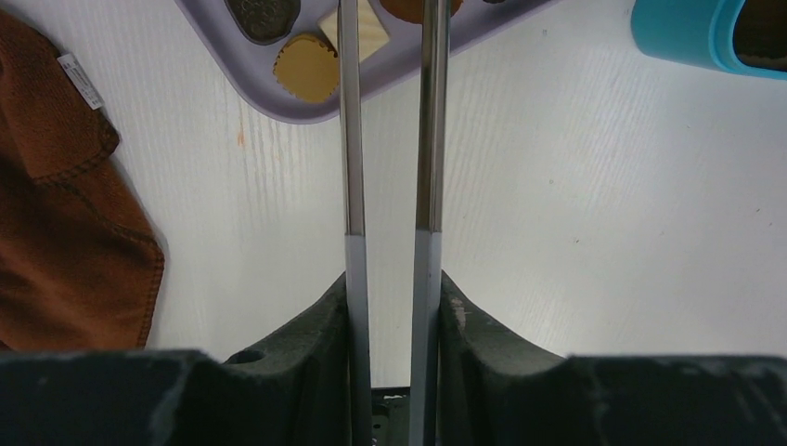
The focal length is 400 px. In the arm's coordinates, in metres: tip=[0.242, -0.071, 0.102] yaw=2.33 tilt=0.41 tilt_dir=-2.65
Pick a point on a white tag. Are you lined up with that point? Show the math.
White tag: pixel (72, 69)
Going straight down, the gripper lands at: (377, 179)
Error right in the picture: about -0.137 m
Error up in the picture: about 0.064 m
Picture right, in the arm's axes = (cos(yaw), sin(yaw)) = (cos(2.33), sin(2.33)) = (-0.688, 0.725)
Picture up, in the arm's axes = (-sin(yaw), cos(yaw)) = (-0.725, -0.688)
Move = error right * picture right + error up * picture up = -0.137 * (-0.688, 0.725) + 0.064 * (-0.725, -0.688) = (0.048, -0.143) m
Target = tip + move = (0.242, -0.071) + (0.048, -0.143) = (0.290, -0.214) m
Distance to move = sqrt(0.048^2 + (-0.143)^2) = 0.151 m
Lined up (within 0.02 m)? 0.151 >= 0.02, so no
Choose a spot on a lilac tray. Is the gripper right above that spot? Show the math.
Lilac tray: pixel (244, 58)
Going straight down, the gripper lands at: (377, 179)
Error right in the picture: about -0.061 m
Error up in the picture: about 0.068 m
Picture right, in the arm's axes = (cos(yaw), sin(yaw)) = (cos(2.33), sin(2.33)) = (-0.688, 0.725)
Picture up, in the arm's axes = (-sin(yaw), cos(yaw)) = (-0.725, -0.688)
Move = error right * picture right + error up * picture up = -0.061 * (-0.688, 0.725) + 0.068 * (-0.725, -0.688) = (-0.007, -0.091) m
Target = tip + move = (0.242, -0.071) + (-0.007, -0.091) = (0.235, -0.162) m
Distance to move = sqrt((-0.007)^2 + (-0.091)^2) = 0.091 m
Lined up (within 0.02 m)? 0.091 >= 0.02, so no
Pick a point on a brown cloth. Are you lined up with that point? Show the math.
Brown cloth: pixel (80, 253)
Going straight down, the gripper lands at: (377, 179)
Error right in the picture: about -0.159 m
Error up in the picture: about -0.025 m
Picture right, in the arm's axes = (cos(yaw), sin(yaw)) = (cos(2.33), sin(2.33)) = (-0.688, 0.725)
Picture up, in the arm's axes = (-sin(yaw), cos(yaw)) = (-0.725, -0.688)
Move = error right * picture right + error up * picture up = -0.159 * (-0.688, 0.725) + (-0.025) * (-0.725, -0.688) = (0.128, -0.098) m
Target = tip + move = (0.242, -0.071) + (0.128, -0.098) = (0.370, -0.169) m
Distance to move = sqrt(0.128^2 + (-0.098)^2) = 0.161 m
Lined up (within 0.02 m)? 0.161 >= 0.02, so no
